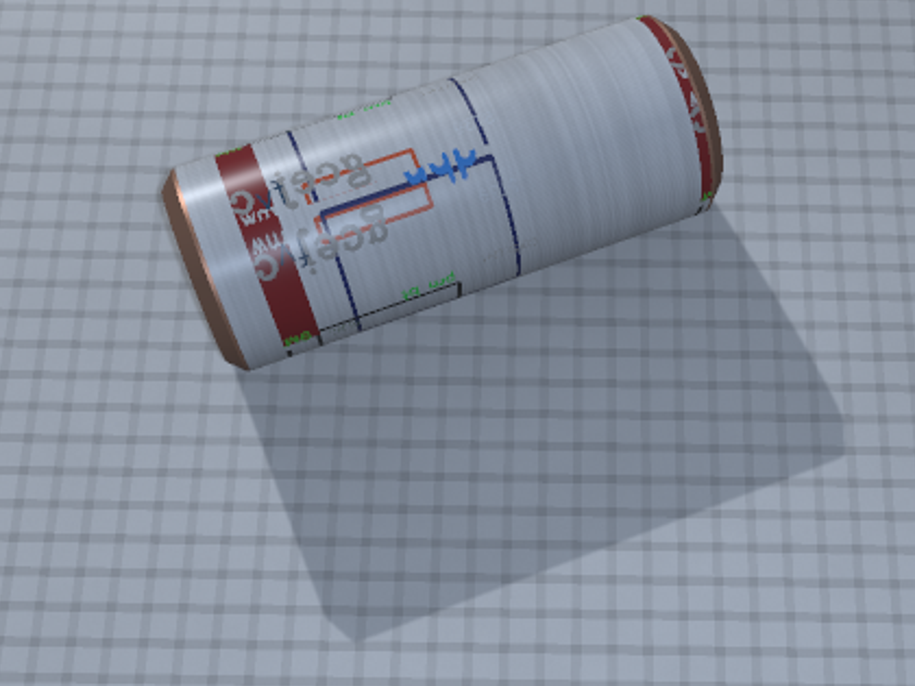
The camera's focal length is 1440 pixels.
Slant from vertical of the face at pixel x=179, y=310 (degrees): 90°
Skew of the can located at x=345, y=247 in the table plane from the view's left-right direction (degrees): 20°
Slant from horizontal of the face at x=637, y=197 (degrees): 67°
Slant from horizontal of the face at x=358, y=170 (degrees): 4°
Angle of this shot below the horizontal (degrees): 66°
